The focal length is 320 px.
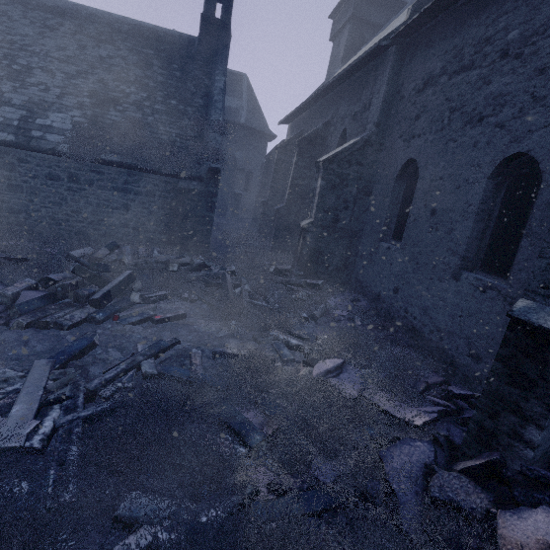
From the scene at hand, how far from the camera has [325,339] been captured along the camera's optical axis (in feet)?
20.3

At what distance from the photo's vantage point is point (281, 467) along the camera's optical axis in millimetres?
3352

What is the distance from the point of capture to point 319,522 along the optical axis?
2.90 metres

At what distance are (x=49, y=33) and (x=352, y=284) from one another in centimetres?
1481

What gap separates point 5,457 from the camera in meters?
3.06

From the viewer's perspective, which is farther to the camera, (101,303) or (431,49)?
(431,49)

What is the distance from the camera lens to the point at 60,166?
969 cm

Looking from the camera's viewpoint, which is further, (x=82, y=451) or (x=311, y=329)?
(x=311, y=329)

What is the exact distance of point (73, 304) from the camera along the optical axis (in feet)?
20.1

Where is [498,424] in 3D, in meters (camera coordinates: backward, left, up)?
(-3.32, -2.35, -1.56)

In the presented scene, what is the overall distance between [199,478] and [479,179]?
234 inches

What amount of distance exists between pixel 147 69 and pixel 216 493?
14593 mm

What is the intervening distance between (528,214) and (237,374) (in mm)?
4936

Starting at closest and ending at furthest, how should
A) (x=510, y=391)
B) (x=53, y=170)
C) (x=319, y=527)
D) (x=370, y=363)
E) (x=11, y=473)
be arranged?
(x=319, y=527)
(x=11, y=473)
(x=510, y=391)
(x=370, y=363)
(x=53, y=170)

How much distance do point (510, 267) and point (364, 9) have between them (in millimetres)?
21058

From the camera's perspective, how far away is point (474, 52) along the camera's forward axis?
5.69 meters

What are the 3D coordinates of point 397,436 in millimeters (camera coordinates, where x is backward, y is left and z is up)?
(-3859, -1485, -1948)

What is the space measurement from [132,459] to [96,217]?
9.18 metres

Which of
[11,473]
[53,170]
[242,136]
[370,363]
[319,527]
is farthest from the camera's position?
[242,136]

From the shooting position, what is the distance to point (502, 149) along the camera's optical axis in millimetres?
4908

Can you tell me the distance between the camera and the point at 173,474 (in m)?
2.96

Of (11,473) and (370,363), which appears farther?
(370,363)

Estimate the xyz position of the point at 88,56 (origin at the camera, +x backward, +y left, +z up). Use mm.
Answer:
(-11888, 7082, 8320)
